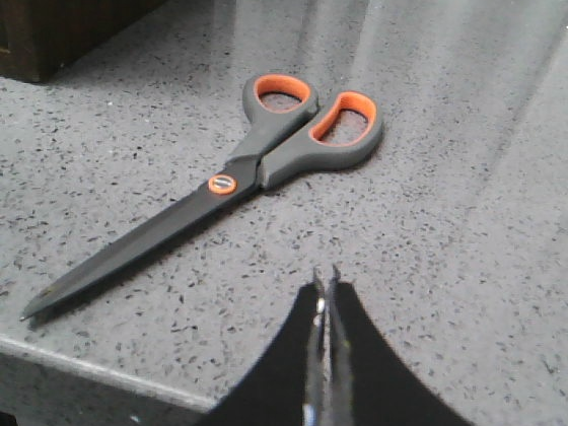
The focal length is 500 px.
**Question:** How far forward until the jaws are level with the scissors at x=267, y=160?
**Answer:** Around 12.5 centimetres.

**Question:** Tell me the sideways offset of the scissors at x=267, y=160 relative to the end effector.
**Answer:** Left: 2.9 centimetres.

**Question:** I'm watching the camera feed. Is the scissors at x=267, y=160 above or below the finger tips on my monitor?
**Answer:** Above.

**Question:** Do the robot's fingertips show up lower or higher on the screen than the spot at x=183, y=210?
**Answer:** Lower.

